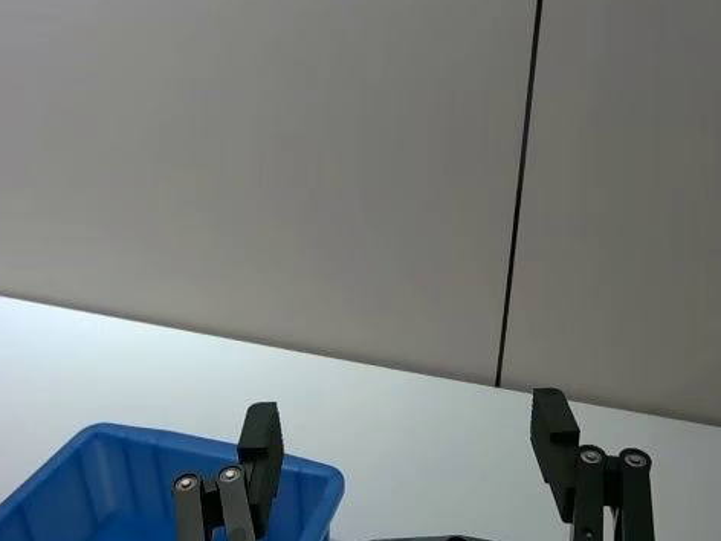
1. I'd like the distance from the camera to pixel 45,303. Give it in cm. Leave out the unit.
73.1
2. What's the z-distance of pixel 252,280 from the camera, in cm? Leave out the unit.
62.8
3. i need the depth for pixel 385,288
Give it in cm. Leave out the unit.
57.9
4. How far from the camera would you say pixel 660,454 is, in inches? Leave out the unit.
19.0
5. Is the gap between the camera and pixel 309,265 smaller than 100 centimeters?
Yes
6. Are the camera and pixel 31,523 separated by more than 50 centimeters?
No
